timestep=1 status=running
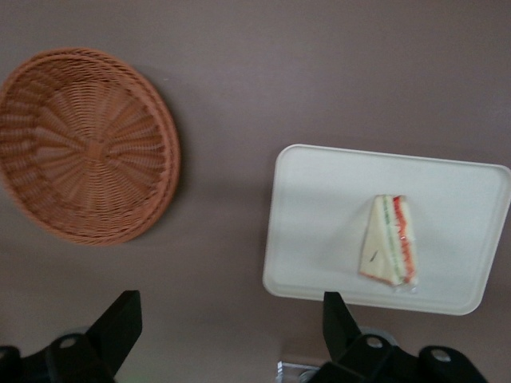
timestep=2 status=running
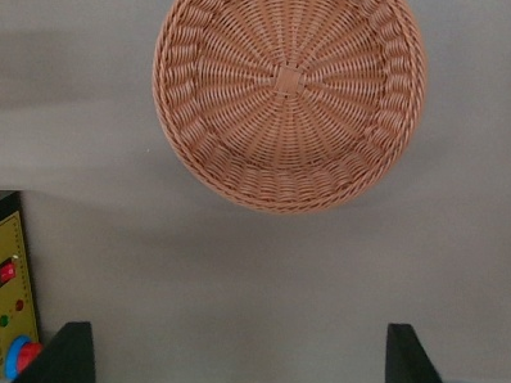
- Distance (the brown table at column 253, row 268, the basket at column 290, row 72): 25.7 centimetres.
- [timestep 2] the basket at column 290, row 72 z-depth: 56.2 centimetres.
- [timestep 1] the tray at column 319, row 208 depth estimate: 51.3 centimetres.
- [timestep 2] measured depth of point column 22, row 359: 63.3 centimetres.
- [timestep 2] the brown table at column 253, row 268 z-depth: 65.7 centimetres.
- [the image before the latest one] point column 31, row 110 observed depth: 48.0 centimetres.
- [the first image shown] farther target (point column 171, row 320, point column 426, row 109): Point column 171, row 320.
